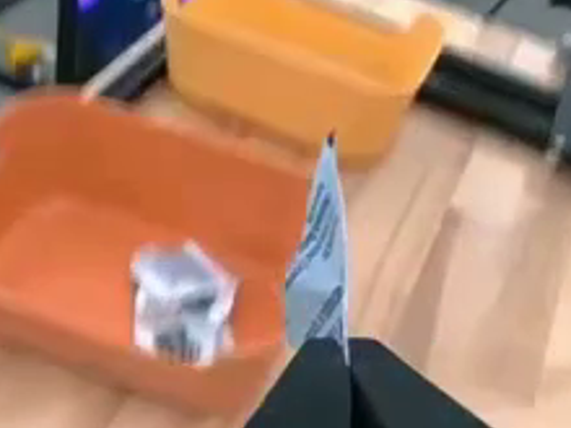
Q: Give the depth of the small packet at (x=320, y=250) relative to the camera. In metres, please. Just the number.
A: 0.119
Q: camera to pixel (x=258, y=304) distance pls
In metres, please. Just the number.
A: 0.511
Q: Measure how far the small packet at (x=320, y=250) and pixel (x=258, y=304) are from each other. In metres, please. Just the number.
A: 0.396
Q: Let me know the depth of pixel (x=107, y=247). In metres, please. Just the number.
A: 0.522
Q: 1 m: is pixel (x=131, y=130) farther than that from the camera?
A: no
